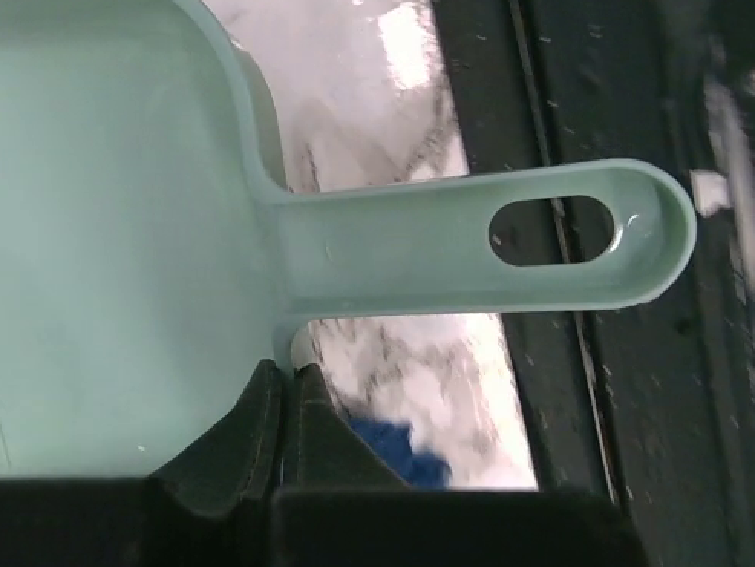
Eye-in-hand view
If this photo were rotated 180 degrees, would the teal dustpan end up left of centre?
no
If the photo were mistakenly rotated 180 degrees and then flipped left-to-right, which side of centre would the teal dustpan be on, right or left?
left
